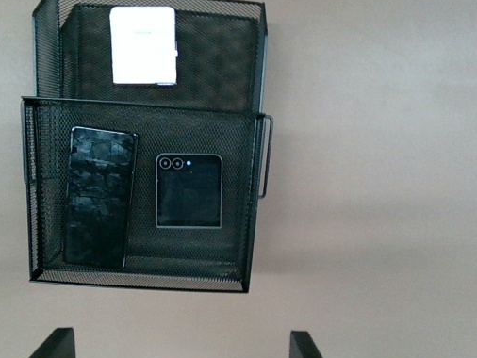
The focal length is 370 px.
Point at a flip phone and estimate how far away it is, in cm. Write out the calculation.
Position in the image: (189, 190)
Edges: (189, 154), (189, 227)
Span in pixels = 227 - 154 = 73 px
True span ~ 7.8 cm
Depth = focal length * true span / span in pixels = 370 * 7.8 / 73 = 39.5 cm
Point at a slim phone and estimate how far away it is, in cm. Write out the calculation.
Position in the image: (101, 197)
Edges: (92, 267), (104, 130)
Span in pixels = sqrt((104 - 92)**2 + (267 - 130)**2) = 138 px
True span ~ 15.5 cm
Depth = focal length * true span / span in pixels = 370 * 15.5 / 138 = 41.6 cm
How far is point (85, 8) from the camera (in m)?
0.48
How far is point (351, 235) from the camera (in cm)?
56.0
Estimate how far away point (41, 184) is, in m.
0.41
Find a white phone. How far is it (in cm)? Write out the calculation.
Position in the image: (143, 45)
Edges: (111, 46), (175, 46)
Span in pixels = 175 - 111 = 64 px
True span ~ 7.5 cm
Depth = focal length * true span / span in pixels = 370 * 7.5 / 64 = 43.4 cm
